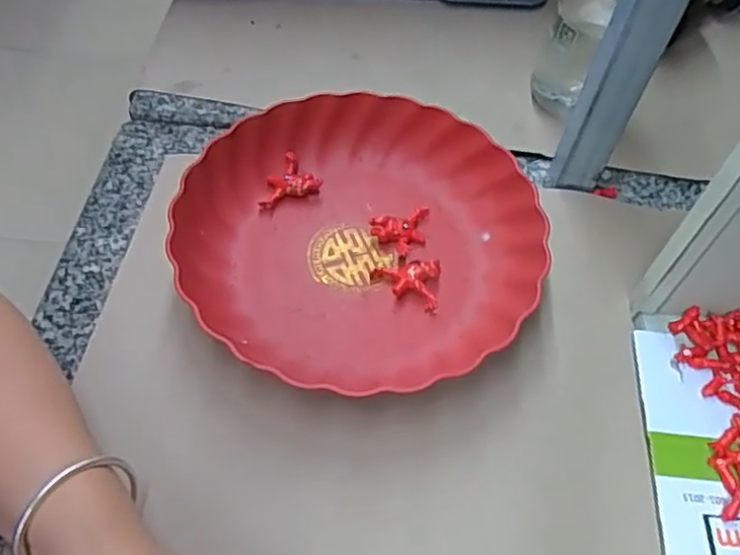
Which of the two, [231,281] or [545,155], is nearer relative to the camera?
[231,281]

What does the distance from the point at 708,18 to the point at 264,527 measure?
639 millimetres

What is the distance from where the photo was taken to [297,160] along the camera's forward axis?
1.639 ft

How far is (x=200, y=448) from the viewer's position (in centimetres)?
38.9

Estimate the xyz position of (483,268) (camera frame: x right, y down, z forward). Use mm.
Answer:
(80, -7, 463)

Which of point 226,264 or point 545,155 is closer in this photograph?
point 226,264

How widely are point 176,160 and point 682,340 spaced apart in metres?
0.393

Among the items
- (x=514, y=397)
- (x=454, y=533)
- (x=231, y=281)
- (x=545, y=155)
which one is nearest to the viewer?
(x=454, y=533)

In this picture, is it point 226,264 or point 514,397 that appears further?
point 226,264

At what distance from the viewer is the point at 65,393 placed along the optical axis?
349 mm

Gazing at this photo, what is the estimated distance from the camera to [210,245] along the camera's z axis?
453 millimetres

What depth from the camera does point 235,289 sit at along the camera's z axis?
1.468ft

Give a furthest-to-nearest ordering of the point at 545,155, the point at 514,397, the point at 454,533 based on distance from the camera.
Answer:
the point at 545,155 > the point at 514,397 > the point at 454,533

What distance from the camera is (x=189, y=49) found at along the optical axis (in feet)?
1.918

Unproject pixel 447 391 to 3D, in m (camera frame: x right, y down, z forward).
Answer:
(0.048, 0.070, 0.406)

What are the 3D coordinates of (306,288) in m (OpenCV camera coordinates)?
(-0.045, 0.007, 0.453)

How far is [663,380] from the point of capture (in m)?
0.412

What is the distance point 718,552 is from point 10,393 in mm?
378

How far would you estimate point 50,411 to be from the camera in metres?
0.328

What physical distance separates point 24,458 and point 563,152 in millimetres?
417

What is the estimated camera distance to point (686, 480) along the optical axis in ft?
1.234

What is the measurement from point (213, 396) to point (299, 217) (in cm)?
15.4

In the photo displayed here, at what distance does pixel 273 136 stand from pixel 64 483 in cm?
28.1
